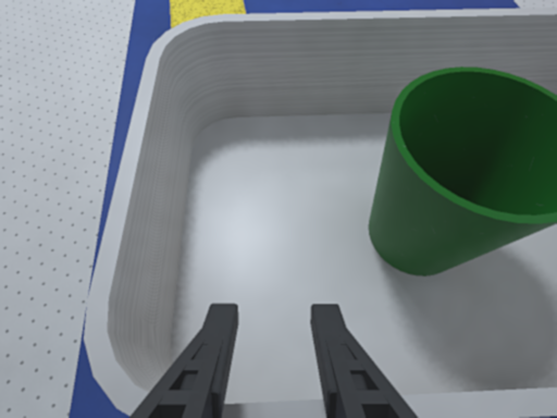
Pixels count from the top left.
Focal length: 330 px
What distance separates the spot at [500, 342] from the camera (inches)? ~6.5 in
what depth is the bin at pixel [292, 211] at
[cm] ~20.2 cm
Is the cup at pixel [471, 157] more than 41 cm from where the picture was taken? nope
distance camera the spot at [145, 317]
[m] ~0.134 m
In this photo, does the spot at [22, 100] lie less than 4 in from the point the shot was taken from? nope
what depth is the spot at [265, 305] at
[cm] ~17.4 cm
